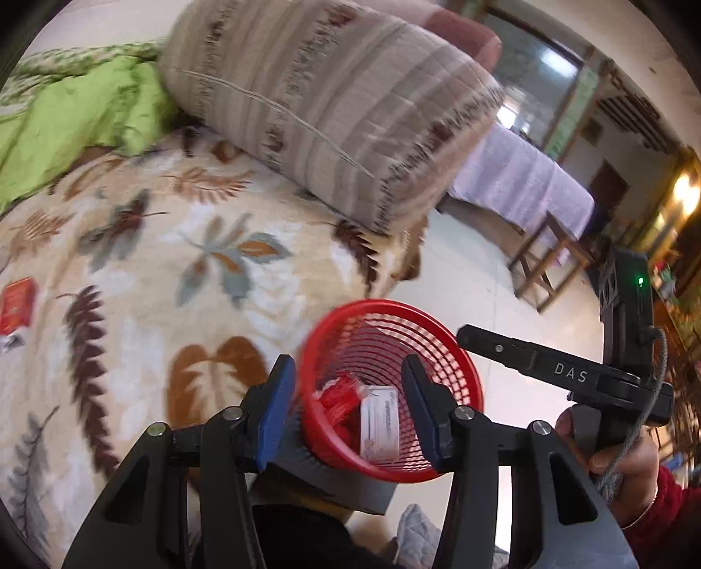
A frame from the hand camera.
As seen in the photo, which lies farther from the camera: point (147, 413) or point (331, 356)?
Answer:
point (331, 356)
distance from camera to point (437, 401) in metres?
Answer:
0.084
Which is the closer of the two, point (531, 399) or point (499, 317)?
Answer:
point (531, 399)
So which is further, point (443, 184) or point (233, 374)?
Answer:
point (443, 184)
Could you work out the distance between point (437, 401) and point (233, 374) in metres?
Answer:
0.189
